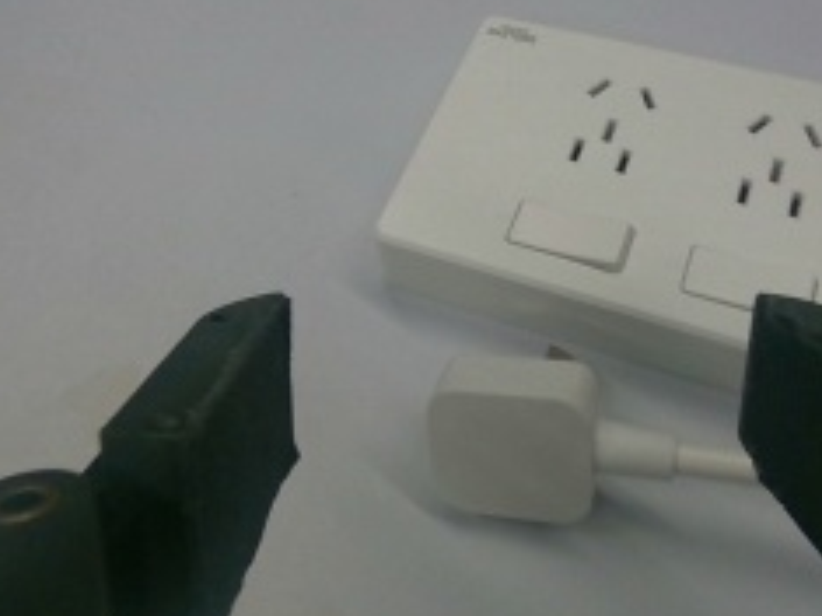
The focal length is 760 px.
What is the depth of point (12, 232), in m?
0.239
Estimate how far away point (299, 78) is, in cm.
26.0
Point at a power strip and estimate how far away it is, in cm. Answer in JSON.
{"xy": [638, 187], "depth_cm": 19.8}
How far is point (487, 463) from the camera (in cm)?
16.8
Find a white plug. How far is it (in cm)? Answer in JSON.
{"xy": [526, 442], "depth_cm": 16.3}
